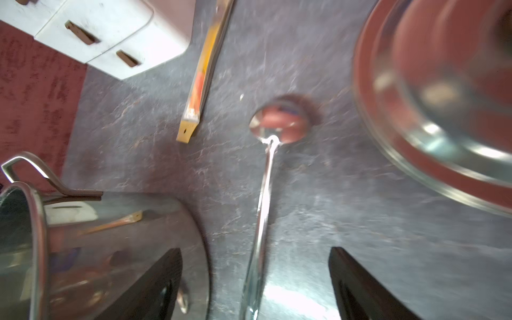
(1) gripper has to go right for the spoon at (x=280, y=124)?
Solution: Yes
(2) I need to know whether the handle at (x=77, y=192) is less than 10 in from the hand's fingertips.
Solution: Yes
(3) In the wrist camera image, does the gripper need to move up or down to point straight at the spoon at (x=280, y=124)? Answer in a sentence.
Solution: For the jaws to point directly at the spoon at (x=280, y=124), the camera frame direction is up.
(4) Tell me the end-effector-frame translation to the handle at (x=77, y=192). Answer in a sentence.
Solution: Using the gripper's own axes, the move from the fingertips to the handle at (x=77, y=192) is 7.4 in to the left, 1.1 in down and 3.6 in forward.
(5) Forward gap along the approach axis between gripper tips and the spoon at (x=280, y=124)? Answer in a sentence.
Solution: Along the tool axis, the spoon at (x=280, y=124) sits beyond the tool tip by 5.6 in.
